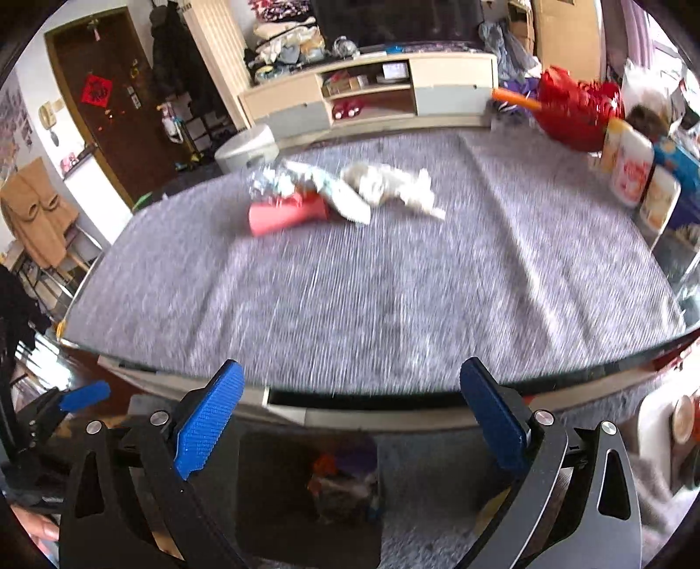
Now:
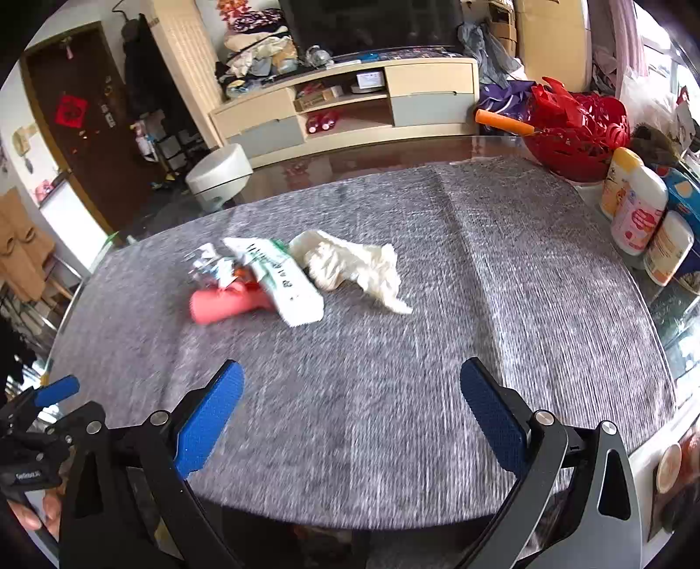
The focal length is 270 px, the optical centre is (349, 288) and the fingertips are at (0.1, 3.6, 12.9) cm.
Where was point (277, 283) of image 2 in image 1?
[334, 191]
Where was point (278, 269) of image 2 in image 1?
[333, 183]
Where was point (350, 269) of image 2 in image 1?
[393, 187]
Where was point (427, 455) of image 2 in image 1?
[468, 318]
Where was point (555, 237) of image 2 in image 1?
[559, 182]
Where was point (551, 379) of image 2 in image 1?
[565, 272]
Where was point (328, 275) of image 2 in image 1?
[375, 193]
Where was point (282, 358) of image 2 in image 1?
[334, 250]
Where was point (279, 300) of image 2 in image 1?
[336, 201]
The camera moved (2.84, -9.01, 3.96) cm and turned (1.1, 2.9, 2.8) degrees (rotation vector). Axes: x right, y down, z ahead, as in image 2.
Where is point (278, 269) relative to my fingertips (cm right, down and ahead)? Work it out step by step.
In image 1: (333, 183)
Lens distortion: too large to triangulate
Depth ≈ 23.5 cm
Right of the camera = (x − centre x) × depth / focal length = (278 − 349) × 23.5 / 270 = -6.2 cm
Down from the camera = (y − centre y) × depth / focal length = (269 − 288) × 23.5 / 270 = -1.7 cm
Offset = (right, down, depth) − fingertips = (-6.2, -1.7, 23.5) − (0.1, 3.6, 12.9) = (-6.3, -5.3, 10.6) cm
Between the fingers? no
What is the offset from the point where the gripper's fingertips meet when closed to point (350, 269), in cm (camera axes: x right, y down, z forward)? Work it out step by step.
In image 1: (393, 187)
Lens distortion: too large to triangulate
Depth ≈ 24.3 cm
Right of the camera = (x − centre x) × depth / focal length = (350 − 349) × 24.3 / 270 = 0.1 cm
Down from the camera = (y − centre y) × depth / focal length = (269 − 288) × 24.3 / 270 = -1.7 cm
Offset = (right, down, depth) − fingertips = (0.1, -1.7, 24.3) − (0.1, 3.6, 12.9) = (0.0, -5.3, 11.4) cm
Between the fingers? no
